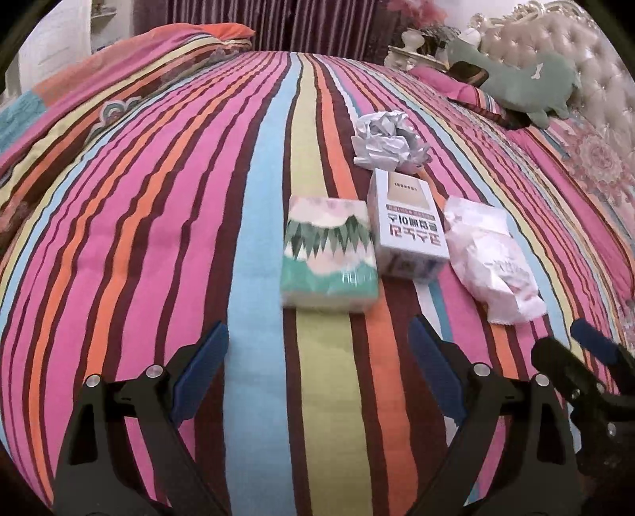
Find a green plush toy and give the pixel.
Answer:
(528,81)

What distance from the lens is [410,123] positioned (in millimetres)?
342

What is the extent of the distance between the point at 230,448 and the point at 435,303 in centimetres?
14.5

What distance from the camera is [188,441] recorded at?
0.259 ft

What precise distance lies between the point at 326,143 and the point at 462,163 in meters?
0.20

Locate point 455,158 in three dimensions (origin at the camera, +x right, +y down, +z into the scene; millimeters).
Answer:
(196, -142, 288)

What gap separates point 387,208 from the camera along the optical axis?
14.7 cm

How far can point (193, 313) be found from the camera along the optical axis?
11.9cm

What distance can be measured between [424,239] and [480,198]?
6.79 inches

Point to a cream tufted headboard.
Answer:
(595, 76)

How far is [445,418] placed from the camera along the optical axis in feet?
0.33

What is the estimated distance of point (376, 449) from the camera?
3.51 inches

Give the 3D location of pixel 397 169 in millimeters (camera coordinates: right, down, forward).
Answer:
(77, -85, 214)

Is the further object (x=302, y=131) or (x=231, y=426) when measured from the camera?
(x=302, y=131)

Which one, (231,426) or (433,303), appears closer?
(231,426)

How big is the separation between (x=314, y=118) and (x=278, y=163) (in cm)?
12.7

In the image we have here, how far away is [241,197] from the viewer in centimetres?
17.7

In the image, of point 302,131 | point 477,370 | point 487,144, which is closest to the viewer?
point 477,370

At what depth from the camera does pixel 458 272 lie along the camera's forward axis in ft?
0.50
